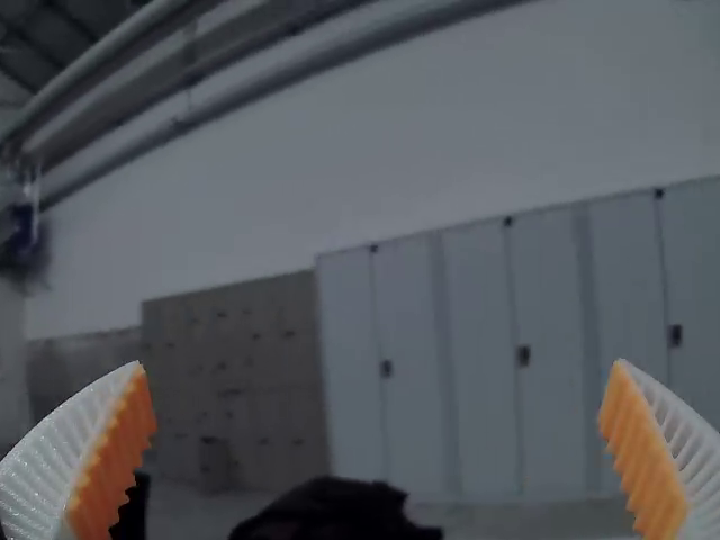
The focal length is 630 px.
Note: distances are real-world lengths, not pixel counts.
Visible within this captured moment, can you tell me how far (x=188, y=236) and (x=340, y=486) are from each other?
4.173m

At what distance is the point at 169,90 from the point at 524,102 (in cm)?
321.0

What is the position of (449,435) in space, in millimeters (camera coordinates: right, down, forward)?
(531, 1010, 3952)

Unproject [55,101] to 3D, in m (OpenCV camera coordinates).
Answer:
(-3.049, -1.755, 5.092)

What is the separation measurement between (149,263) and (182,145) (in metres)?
1.119

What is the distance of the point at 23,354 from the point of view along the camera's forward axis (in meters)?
6.623

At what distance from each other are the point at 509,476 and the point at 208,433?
2.561 meters

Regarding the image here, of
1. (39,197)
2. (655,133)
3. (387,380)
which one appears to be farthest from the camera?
(39,197)

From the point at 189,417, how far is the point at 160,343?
2.396ft

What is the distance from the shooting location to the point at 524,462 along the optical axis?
3.682 metres

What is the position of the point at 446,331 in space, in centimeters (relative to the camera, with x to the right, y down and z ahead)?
(49.8, 31.8, 397.7)

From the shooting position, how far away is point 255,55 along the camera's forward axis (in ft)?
15.647

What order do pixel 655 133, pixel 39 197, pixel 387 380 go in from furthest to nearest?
pixel 39 197 → pixel 387 380 → pixel 655 133

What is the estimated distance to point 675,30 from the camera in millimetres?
3221

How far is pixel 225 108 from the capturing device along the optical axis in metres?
5.031

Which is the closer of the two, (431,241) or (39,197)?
(431,241)

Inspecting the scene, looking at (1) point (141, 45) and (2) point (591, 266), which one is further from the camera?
(1) point (141, 45)

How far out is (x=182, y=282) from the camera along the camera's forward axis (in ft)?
17.154

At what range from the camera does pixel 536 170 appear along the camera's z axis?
380.9 centimetres

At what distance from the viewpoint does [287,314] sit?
15.132 feet

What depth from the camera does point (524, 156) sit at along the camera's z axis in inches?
151.07

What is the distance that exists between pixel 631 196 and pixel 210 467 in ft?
12.602

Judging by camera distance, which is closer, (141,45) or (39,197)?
(141,45)
